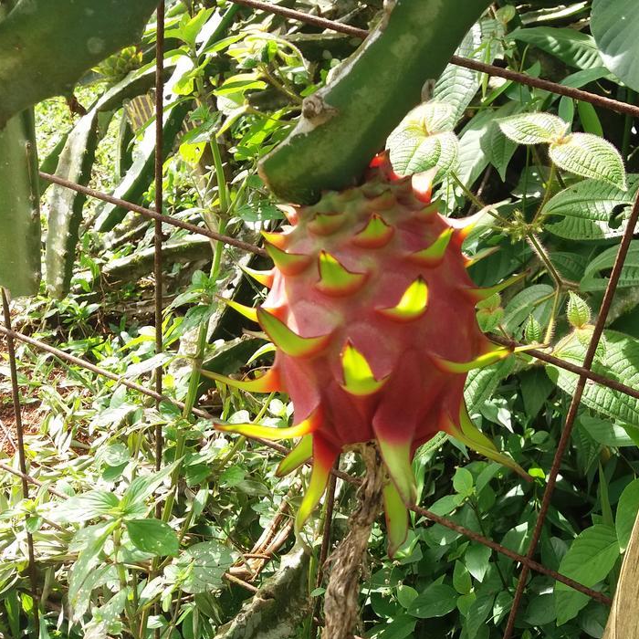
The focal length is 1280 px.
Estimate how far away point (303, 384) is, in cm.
49.9
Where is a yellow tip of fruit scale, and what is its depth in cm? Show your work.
Position in the image: (272, 431)
Endpoints: (214, 428), (318, 427)
Size in pixels = √((318 − 214)² + (428 − 427)²) = 104 px
Actual size ≈ 4.0 cm
Depth = focal length × actual size / size in pixels = 1280 × 4.0 / 104 = 49.2 cm
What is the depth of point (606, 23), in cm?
69.7
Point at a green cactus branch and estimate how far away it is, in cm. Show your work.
Position in the image: (11, 200)
Endpoints: (6, 123), (20, 296)
Size in pixels = √((20 − 6)² + (296 − 123)²) = 174 px
Actual size ≈ 9.0 cm
Depth = focal length × actual size / size in pixels = 1280 × 9.0 / 174 = 66.2 cm
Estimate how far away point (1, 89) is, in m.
0.563
